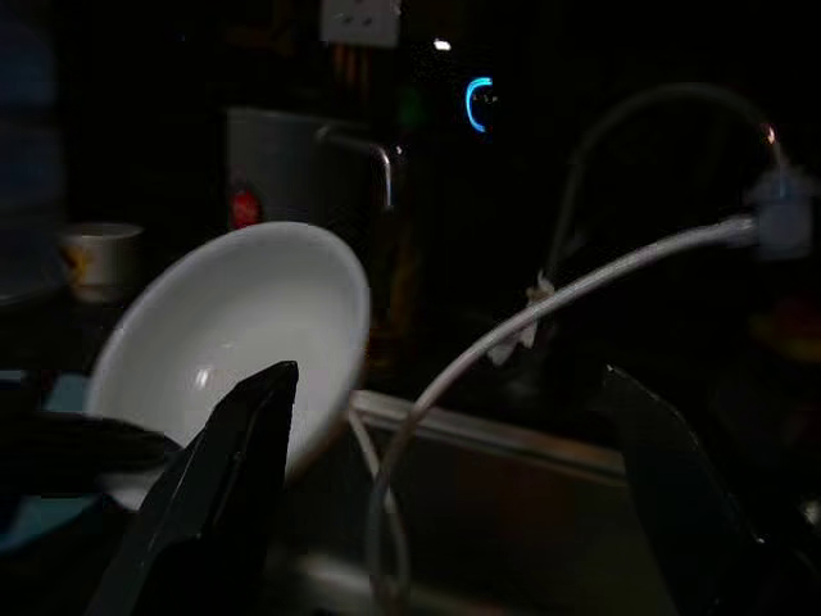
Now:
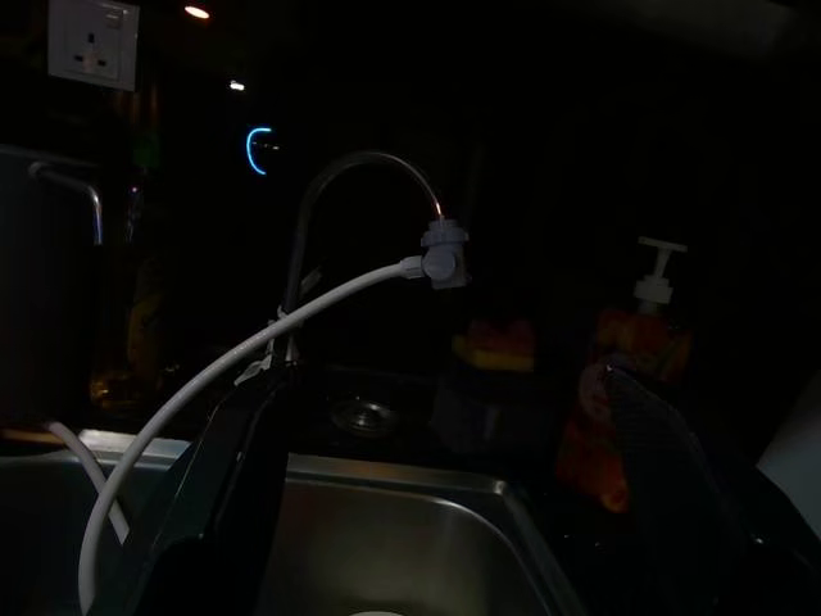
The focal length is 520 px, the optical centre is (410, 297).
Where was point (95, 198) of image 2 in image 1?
[386, 160]
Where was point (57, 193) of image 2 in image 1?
[337, 157]
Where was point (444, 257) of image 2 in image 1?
[790, 218]
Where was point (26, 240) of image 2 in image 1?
[311, 205]
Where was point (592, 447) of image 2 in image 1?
out of view
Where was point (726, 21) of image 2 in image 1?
out of view
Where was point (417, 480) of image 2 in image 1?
hidden
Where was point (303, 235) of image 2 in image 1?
[575, 193]
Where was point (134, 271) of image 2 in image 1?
[397, 235]
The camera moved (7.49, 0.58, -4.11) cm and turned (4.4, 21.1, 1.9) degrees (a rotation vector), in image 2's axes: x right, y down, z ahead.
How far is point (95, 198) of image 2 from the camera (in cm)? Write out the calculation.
Same point in image 1: (386, 160)
Lens distortion: small
Corrected for the turn = (386, 160) rotated by (-4.4, -21.1, -1.9) degrees = (179, 196)
Shift in x = 179 − 95 = 84 px
Pixels from centre = 179 − 410 = -231 px
Depth = (focal length × move right − pixels from centre × move ahead) ÷ shift = (520 × 7.49 − (-231) × (-4.11)) ÷ 84 = (3894.8 − 949.41) ÷ 84 = 2945.39 ÷ 84 = 35.1 cm
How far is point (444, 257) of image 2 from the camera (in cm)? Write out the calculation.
Same point in image 1: (790, 218)
Lens distortion: small
Corrected for the turn = (790, 218) rotated by (-4.4, -21.1, -1.9) degrees = (546, 261)
Shift in x = 546 − 444 = 102 px
Pixels from centre = 546 − 410 = 136 px
Depth = (focal length × move right − pixels from centre × move ahead) ÷ shift = (520 × 7.49 − 136 × (-4.11)) ÷ 102 = (3894.8 − (-558.96)) ÷ 102 = 4453.76 ÷ 102 = 43.7 cm
